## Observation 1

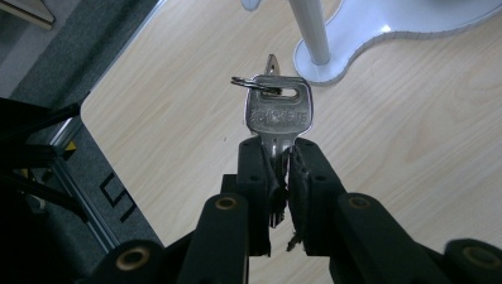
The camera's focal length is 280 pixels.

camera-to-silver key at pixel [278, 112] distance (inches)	4.2
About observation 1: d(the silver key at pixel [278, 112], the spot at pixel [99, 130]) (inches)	14.8
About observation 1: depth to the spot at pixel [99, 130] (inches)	15.8
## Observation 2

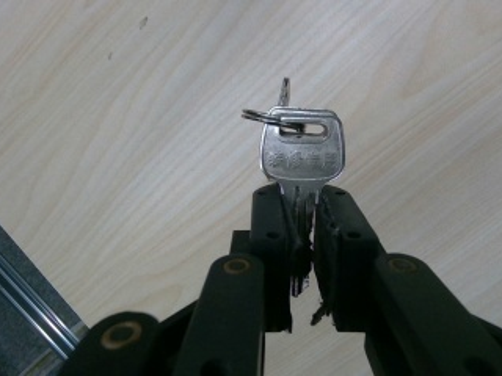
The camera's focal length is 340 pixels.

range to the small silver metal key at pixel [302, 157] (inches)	4.1
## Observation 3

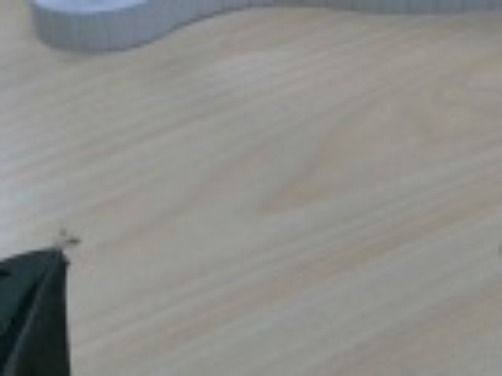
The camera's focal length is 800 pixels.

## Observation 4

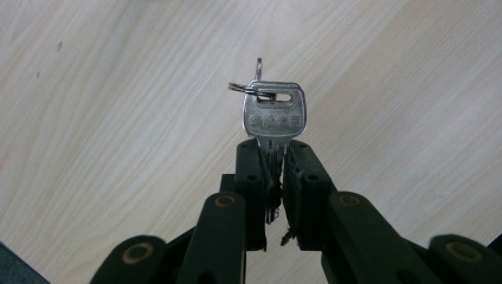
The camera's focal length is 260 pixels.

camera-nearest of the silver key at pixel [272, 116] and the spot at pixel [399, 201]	silver key at pixel [272, 116]
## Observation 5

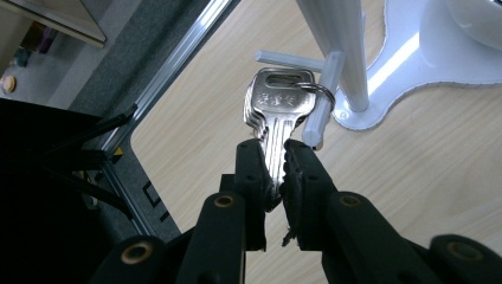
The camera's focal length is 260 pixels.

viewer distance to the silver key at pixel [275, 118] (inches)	4.1
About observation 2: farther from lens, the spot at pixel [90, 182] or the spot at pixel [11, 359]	spot at pixel [11, 359]
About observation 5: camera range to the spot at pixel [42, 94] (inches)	57.6
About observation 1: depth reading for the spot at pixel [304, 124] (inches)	4.2
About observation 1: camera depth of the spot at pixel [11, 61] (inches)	49.8
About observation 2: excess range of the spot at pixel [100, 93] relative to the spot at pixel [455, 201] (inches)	1.4
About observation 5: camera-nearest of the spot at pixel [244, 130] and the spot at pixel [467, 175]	spot at pixel [467, 175]
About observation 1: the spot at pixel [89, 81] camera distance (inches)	44.1
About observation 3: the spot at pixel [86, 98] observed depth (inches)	10.6
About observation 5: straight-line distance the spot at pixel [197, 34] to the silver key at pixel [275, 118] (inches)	41.7
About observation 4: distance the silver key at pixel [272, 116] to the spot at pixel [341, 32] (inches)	5.7
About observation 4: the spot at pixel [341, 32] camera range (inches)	8.2
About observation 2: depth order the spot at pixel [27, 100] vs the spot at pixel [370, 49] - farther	spot at pixel [27, 100]
